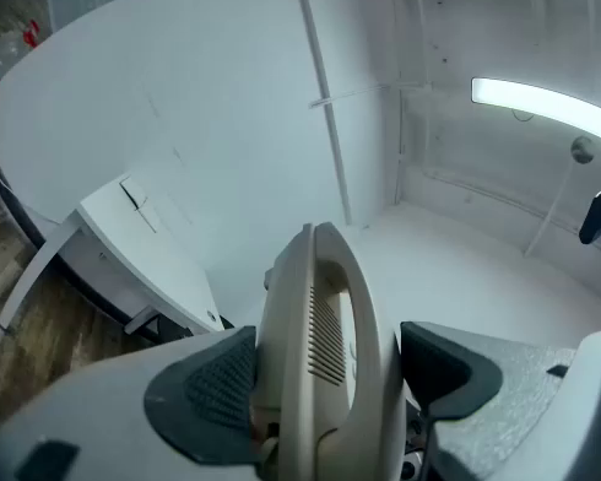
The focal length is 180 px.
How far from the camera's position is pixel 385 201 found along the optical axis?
211.6cm

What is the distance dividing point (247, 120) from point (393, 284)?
1.737m

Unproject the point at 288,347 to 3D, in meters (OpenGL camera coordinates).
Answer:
(-0.006, -0.047, -0.075)

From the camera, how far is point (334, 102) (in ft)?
4.016

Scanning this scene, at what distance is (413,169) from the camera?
1.924m

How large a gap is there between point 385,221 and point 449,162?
3.341ft

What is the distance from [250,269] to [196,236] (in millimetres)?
513

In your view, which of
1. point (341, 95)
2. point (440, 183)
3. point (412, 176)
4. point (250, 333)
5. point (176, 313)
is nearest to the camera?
point (250, 333)

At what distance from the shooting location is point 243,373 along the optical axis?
0.071 metres

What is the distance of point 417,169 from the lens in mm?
1882

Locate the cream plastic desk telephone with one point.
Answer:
[330,329]

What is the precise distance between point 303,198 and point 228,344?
1.512 meters

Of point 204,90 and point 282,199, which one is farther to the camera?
point 282,199

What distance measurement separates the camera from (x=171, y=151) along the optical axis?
0.903m

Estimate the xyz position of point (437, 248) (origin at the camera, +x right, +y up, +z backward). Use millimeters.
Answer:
(1434, -93, -1637)

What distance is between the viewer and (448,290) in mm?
1330

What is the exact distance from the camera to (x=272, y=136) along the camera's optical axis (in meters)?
1.179

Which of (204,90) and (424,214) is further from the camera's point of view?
(424,214)
